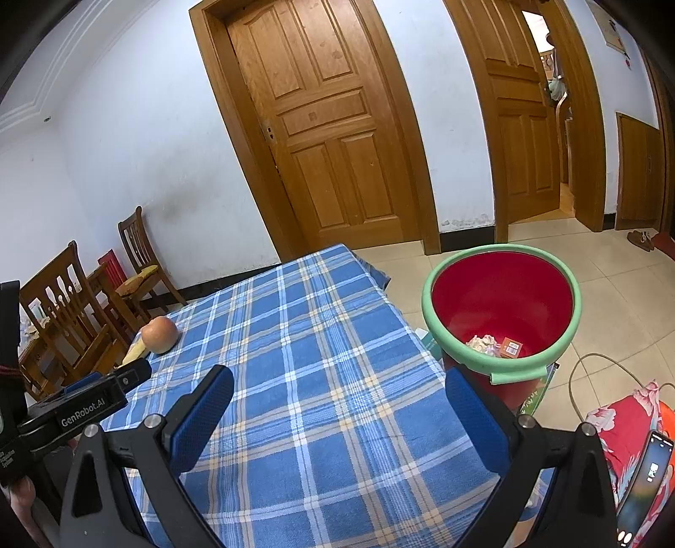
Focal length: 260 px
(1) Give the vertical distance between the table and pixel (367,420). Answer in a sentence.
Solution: Pixel (367,420) is 0 mm above the table.
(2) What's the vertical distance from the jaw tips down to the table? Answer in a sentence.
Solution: The fingertips are 117 mm off the table.
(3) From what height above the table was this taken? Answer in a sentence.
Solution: The lens's height over the table is 216 mm.
